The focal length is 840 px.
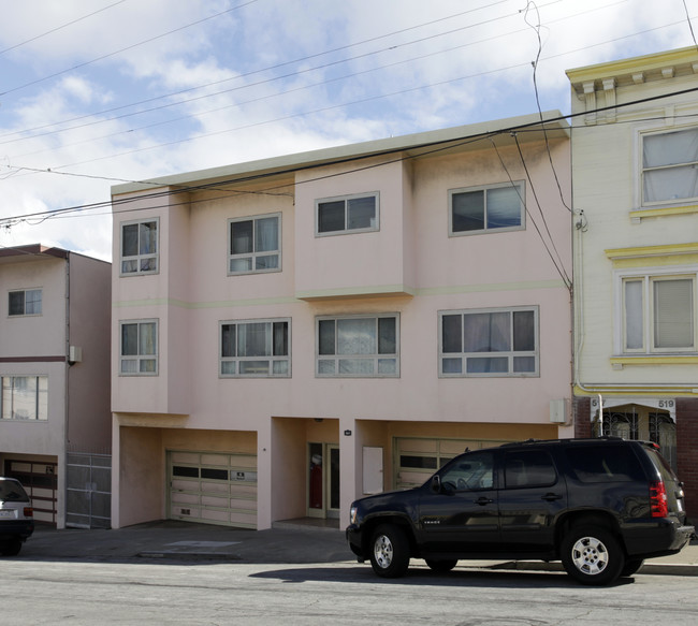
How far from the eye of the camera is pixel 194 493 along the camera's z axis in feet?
74.7

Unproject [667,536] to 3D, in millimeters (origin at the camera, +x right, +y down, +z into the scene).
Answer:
(3720, 2610, 9773)

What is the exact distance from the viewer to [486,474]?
436 inches

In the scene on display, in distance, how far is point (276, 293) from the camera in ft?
65.7

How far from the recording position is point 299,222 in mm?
18953

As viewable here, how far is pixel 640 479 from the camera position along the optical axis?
10023mm

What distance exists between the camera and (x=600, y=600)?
356 inches

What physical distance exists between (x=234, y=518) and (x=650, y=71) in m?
14.5

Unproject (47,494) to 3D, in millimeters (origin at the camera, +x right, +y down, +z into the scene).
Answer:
(-9154, 5515, 25422)

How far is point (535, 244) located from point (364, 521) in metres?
7.62

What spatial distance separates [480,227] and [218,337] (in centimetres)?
720

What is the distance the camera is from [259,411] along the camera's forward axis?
2005 centimetres

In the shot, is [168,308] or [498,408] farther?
[168,308]

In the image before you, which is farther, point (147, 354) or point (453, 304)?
point (147, 354)

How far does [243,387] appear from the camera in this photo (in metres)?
20.3

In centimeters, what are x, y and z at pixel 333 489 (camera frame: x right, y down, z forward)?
(-38, 434, 2059)

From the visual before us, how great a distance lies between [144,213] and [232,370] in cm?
463

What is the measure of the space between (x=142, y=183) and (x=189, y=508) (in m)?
8.85

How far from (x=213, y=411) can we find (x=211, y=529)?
3033mm

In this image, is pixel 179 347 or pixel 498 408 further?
pixel 179 347

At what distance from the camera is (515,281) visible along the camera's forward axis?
17.2 m
